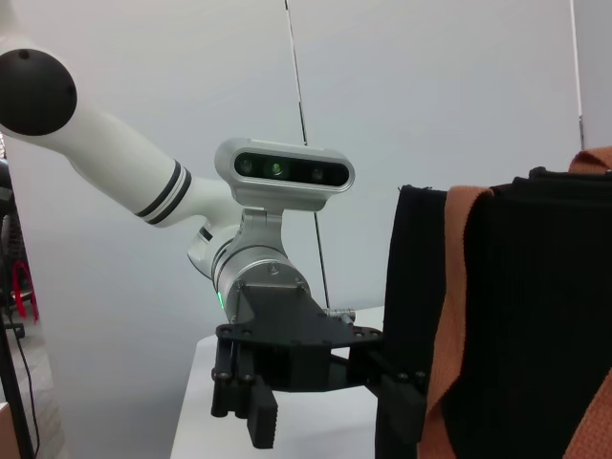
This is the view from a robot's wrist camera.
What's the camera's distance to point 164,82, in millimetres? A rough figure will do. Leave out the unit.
799
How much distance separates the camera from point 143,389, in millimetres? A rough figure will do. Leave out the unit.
846
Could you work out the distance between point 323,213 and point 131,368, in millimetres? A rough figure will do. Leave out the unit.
357
